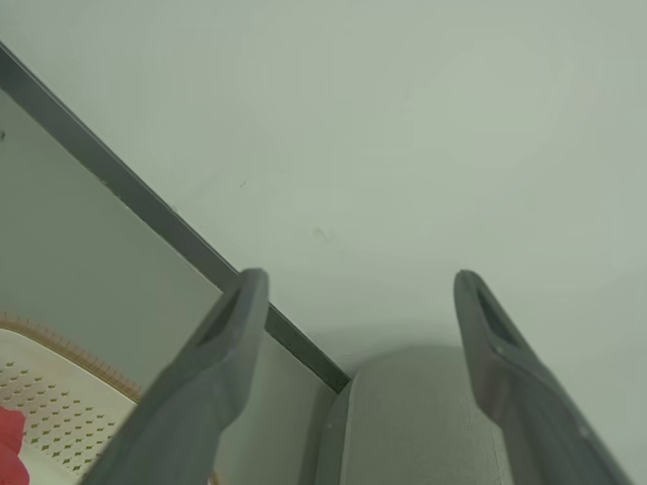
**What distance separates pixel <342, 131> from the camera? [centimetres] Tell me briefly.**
58.4 centimetres or so.

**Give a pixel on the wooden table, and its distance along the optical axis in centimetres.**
This image doesn't seem to have a wooden table in it.

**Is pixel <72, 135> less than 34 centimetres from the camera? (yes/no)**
No

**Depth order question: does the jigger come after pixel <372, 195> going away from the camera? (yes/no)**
I don't see the jigger anywhere in the frame.

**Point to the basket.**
<29, 381>

